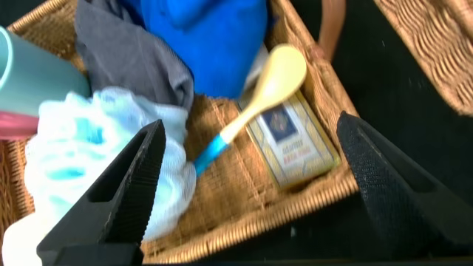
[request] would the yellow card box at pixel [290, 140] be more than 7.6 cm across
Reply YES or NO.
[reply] NO
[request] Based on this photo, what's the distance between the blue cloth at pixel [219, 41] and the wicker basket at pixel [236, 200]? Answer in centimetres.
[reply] around 15.0 cm
